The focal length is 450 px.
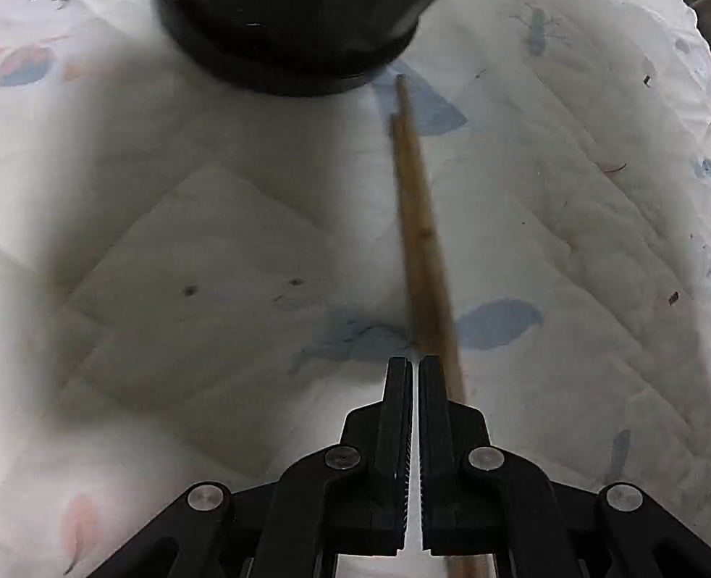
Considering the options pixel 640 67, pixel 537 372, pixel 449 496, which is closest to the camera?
pixel 449 496

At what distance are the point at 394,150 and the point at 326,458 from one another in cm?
11.8

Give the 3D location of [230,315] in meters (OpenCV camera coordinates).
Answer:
(-0.037, 0.008, 0.129)

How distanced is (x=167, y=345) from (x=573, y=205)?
0.19 meters

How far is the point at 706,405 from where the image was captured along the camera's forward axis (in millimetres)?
232

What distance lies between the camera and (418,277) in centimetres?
15.6

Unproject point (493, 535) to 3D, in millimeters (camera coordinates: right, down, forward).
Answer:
(22, 42, 65)

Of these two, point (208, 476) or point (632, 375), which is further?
point (632, 375)

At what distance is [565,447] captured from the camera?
0.17 metres

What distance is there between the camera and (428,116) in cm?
17.1

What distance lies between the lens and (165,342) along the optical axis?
0.12m

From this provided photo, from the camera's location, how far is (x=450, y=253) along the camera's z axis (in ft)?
0.54

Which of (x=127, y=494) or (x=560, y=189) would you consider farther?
(x=560, y=189)

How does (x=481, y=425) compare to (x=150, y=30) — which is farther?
(x=150, y=30)

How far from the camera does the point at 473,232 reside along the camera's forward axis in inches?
6.73

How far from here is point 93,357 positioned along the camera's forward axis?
110 mm

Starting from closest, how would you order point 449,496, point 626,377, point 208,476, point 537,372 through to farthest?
point 449,496 < point 208,476 < point 537,372 < point 626,377

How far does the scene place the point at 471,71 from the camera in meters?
0.19

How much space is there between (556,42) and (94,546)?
0.32 meters

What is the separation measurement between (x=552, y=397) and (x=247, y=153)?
153 mm

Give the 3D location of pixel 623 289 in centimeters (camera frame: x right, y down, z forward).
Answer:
(14.1, 0.2, 20.6)

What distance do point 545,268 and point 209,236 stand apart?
0.456ft

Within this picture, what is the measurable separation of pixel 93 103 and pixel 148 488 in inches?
4.61
